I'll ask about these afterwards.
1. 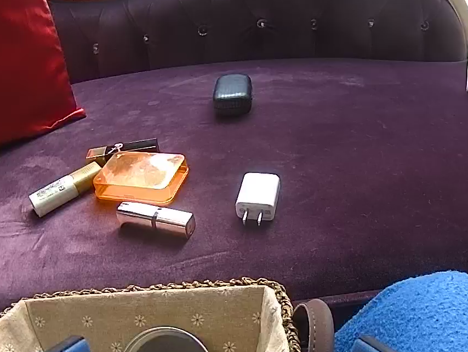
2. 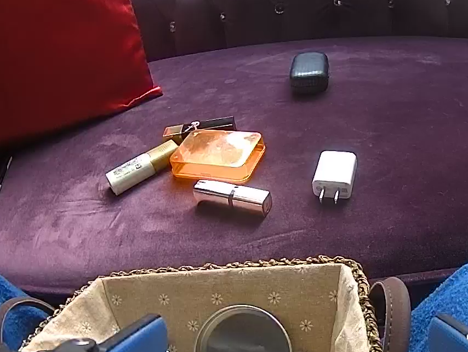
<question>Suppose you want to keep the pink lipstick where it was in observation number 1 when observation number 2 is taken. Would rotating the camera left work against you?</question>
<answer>Yes</answer>
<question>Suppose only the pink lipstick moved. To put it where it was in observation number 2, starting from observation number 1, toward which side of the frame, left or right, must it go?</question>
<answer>Right</answer>
